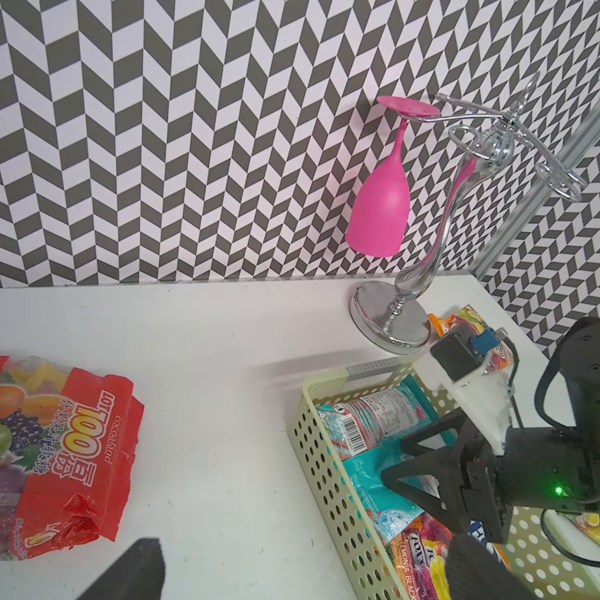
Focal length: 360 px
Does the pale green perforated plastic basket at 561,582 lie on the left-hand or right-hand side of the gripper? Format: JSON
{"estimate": "right"}
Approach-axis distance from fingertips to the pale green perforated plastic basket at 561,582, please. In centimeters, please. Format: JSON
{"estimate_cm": 15.5}
